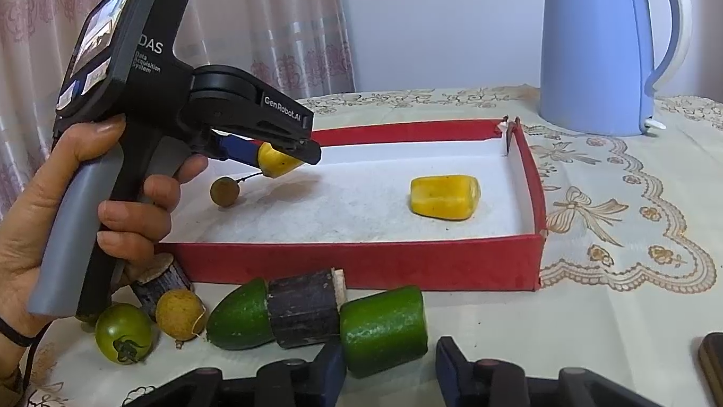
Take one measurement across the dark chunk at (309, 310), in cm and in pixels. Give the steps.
Physical span ≈ 3.3 cm
Edge pixels: (302, 275), (316, 343)
Apparent span = √((316 − 302)² + (343 − 275)²) = 69 px
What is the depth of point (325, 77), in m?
1.35
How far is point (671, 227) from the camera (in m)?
0.23
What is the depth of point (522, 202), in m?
0.26
